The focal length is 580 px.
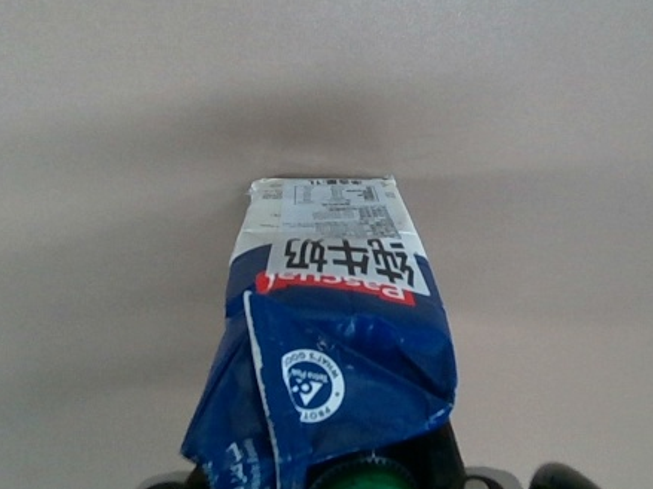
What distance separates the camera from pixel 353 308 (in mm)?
143

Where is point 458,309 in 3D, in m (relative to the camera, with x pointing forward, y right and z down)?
(0.325, 0.076, 0.037)

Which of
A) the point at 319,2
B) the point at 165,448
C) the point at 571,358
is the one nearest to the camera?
the point at 319,2

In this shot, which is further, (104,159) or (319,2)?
(104,159)

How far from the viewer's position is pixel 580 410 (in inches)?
13.58

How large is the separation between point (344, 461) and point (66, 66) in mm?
251

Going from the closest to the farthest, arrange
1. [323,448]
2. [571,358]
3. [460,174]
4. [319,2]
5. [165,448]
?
[323,448] < [319,2] < [460,174] < [571,358] < [165,448]

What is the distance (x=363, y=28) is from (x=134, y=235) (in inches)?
6.42

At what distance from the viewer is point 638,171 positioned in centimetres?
29.3

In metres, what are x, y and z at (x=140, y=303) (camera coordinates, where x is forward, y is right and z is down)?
(0.334, -0.104, 0.033)

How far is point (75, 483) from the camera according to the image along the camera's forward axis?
378 mm

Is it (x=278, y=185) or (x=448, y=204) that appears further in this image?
(x=448, y=204)

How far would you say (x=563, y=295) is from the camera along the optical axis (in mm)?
319

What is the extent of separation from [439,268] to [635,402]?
6.09 inches

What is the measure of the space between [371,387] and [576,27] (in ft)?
0.75

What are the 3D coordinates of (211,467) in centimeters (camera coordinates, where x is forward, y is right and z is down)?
(12.1, -2.3, 4.6)

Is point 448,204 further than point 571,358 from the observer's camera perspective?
No

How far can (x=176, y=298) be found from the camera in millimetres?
331

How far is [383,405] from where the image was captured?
12.9 centimetres

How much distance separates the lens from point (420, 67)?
0.925 feet

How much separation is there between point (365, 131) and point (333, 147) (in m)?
0.02

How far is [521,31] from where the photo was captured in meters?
0.27

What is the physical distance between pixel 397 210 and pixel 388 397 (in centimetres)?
11.4
